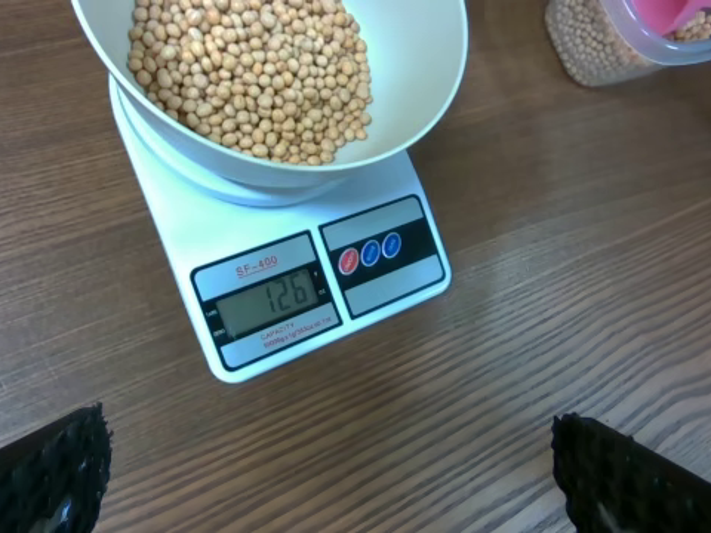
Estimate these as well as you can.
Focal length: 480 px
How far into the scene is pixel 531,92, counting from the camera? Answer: Roughly 37.2 centimeters.
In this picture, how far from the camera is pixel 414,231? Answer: Roughly 28.9 centimeters.
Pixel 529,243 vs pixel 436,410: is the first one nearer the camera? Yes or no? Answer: No.
